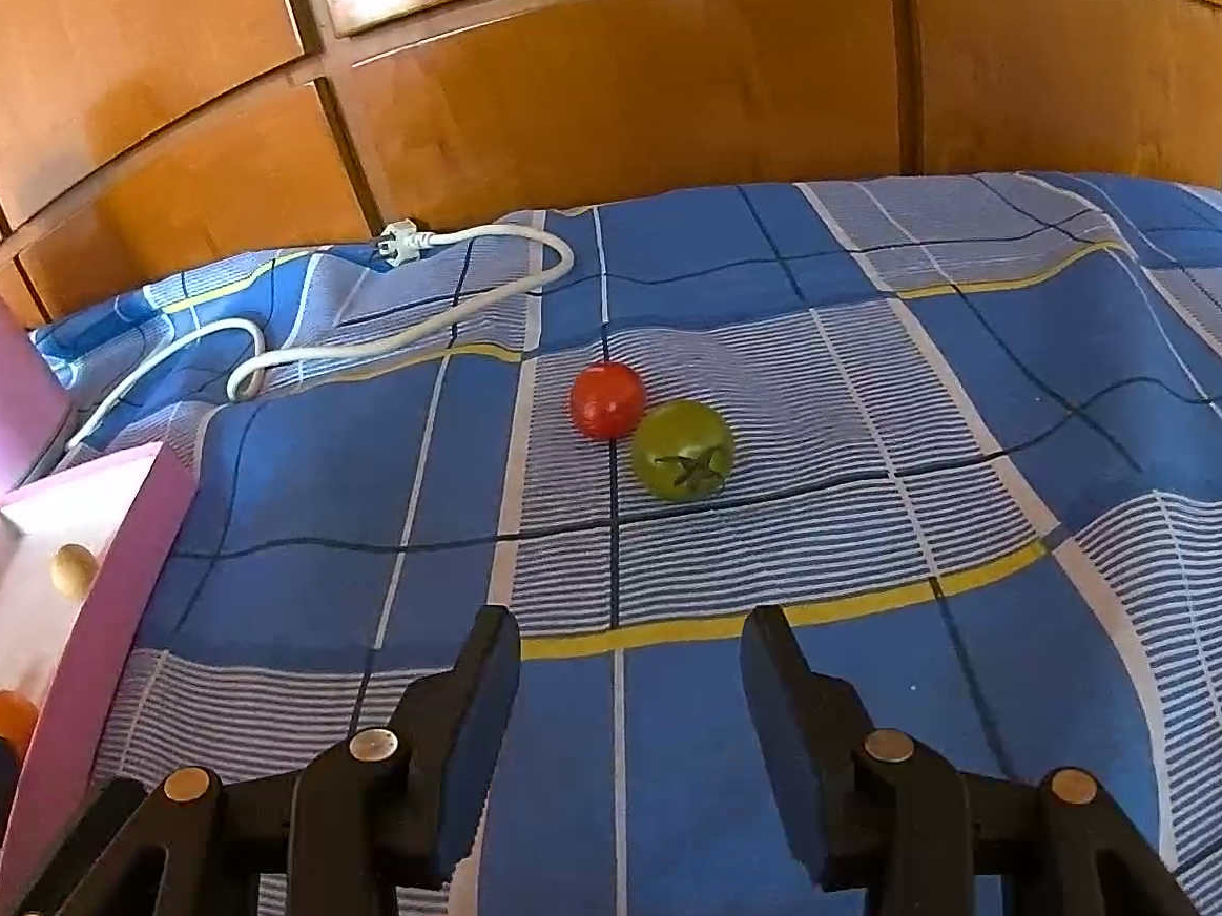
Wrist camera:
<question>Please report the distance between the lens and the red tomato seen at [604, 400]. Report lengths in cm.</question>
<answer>24 cm.</answer>
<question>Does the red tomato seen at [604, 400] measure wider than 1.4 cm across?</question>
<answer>Yes.</answer>
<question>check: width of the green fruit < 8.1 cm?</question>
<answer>Yes.</answer>
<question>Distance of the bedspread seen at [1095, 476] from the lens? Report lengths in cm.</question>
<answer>17 cm.</answer>
